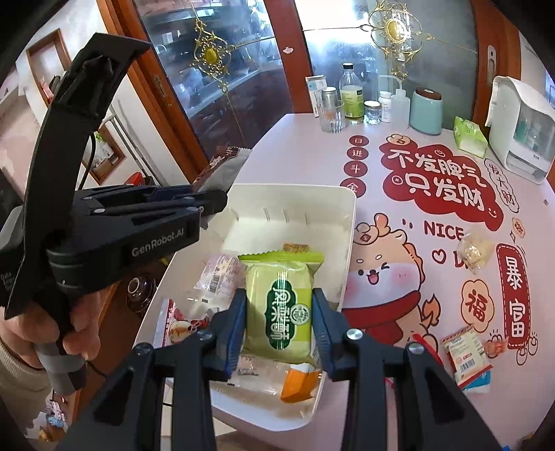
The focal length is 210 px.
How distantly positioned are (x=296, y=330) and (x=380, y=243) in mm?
273

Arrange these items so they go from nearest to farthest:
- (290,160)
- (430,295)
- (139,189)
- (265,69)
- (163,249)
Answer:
(163,249), (139,189), (430,295), (290,160), (265,69)

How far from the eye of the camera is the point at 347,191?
0.28m

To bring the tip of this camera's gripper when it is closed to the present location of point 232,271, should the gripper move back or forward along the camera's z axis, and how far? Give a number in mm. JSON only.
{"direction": "forward", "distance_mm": 183}

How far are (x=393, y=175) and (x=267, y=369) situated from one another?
17.11 inches

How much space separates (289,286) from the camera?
0.11m

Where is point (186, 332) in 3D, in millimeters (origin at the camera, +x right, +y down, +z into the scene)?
(-117, 118, 232)

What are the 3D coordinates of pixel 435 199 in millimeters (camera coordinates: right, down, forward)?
(318, -80, 340)

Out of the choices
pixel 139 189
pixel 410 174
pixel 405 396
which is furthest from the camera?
pixel 410 174

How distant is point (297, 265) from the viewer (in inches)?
4.50

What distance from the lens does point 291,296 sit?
10.8 centimetres

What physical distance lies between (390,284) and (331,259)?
3.98 inches

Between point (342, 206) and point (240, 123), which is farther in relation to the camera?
point (240, 123)

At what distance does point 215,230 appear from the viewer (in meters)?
0.37

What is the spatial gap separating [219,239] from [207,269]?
0.08 m

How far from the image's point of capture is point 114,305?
3.031ft

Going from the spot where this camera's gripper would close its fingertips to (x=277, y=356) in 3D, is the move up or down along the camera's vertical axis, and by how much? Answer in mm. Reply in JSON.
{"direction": "down", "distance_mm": 24}

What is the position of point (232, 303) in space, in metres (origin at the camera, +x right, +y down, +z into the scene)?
(-0.024, 0.033, 0.103)

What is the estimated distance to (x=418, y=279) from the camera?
0.878ft

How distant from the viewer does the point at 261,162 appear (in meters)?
0.53

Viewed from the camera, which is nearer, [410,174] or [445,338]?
[445,338]

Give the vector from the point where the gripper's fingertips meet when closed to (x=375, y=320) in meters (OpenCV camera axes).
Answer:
(0.131, 0.076, 0.125)

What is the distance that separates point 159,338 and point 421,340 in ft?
1.16

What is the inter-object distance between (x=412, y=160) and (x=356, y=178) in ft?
0.57

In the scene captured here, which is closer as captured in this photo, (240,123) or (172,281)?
(172,281)

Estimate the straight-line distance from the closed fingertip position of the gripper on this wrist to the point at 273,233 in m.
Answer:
0.25

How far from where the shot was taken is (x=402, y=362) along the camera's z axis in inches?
2.44
